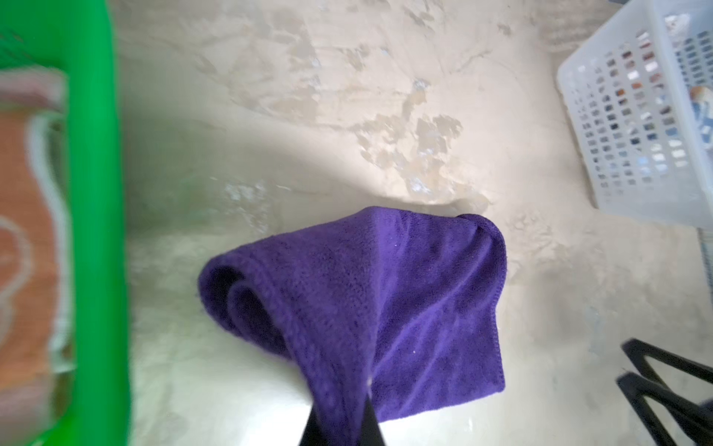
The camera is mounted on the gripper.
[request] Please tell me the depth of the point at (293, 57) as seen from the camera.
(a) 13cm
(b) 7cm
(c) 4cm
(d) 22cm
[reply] (d)
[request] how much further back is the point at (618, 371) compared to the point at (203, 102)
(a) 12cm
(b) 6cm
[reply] (a)
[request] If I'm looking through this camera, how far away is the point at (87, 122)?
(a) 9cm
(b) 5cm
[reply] (a)
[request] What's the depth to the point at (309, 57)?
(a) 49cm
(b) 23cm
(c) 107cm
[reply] (b)
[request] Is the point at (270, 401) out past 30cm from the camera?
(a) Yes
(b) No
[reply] (b)
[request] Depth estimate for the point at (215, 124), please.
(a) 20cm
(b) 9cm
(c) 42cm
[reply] (a)
